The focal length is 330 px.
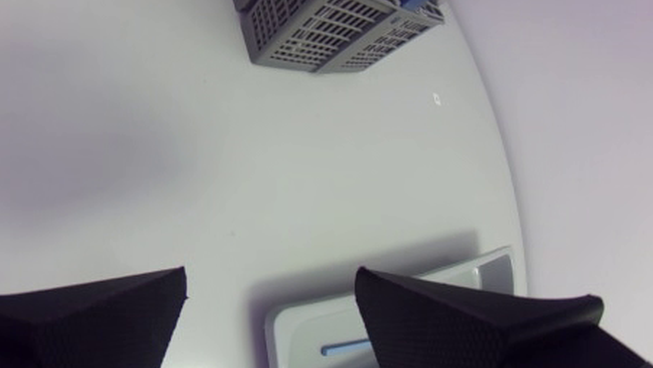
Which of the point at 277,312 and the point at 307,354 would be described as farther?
the point at 307,354

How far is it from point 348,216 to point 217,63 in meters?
0.17

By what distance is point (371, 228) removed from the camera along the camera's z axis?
312mm

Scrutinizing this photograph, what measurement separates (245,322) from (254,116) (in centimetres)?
15.9

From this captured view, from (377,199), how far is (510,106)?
49.9 centimetres

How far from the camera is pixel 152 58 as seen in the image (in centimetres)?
21.3

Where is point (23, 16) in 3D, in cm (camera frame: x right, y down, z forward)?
(-22.4, -13.5, 14.6)

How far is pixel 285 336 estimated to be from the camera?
0.20m

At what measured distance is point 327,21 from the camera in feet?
0.75

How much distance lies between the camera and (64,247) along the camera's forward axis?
149mm

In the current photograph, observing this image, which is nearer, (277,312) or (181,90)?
(277,312)

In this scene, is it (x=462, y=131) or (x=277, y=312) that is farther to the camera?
(x=462, y=131)

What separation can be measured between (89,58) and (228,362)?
0.24 metres

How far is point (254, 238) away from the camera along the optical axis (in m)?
0.23

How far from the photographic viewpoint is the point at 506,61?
619 mm

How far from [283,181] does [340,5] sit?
0.14m

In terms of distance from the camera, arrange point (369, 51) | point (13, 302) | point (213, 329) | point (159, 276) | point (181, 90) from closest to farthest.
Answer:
point (13, 302)
point (159, 276)
point (213, 329)
point (181, 90)
point (369, 51)

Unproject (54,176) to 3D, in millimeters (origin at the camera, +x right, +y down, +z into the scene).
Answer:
(-166, -6, 153)

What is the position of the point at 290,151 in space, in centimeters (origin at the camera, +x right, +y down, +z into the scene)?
(-3.0, -2.7, 27.2)

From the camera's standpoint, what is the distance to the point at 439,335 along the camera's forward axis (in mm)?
64

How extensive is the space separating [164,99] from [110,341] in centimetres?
19.8

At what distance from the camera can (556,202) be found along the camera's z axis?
55.6cm

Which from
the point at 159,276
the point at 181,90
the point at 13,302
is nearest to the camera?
the point at 13,302
